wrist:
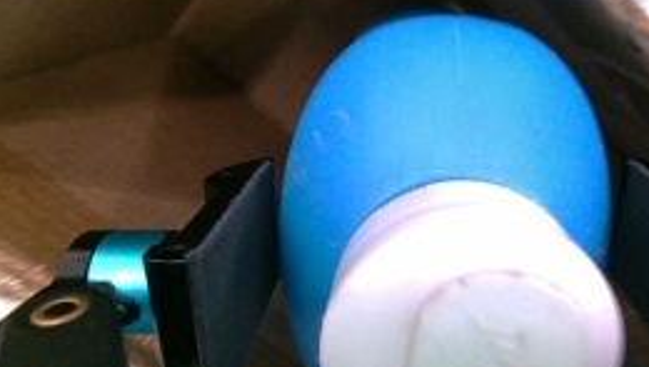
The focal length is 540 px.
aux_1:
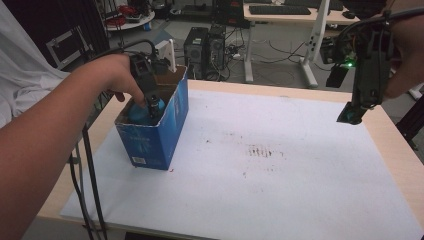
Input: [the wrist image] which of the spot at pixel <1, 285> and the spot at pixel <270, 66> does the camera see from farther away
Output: spot at pixel <270, 66>
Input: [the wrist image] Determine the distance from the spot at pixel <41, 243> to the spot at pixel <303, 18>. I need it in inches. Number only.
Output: 6.4
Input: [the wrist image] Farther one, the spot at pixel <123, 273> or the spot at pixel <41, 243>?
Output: spot at pixel <41, 243>
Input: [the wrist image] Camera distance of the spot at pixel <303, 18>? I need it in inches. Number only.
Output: 9.3
